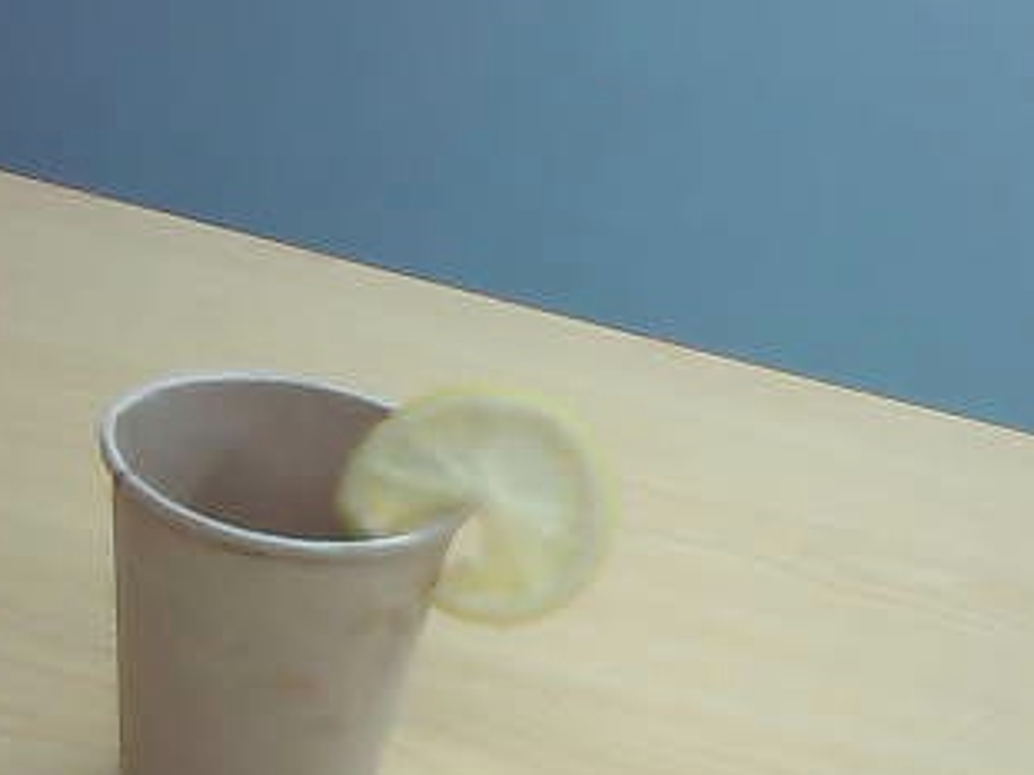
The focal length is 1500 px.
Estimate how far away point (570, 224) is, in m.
0.690
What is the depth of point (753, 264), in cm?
70.1
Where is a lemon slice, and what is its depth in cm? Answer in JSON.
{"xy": [490, 457], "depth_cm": 29.7}
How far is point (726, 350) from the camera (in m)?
0.721
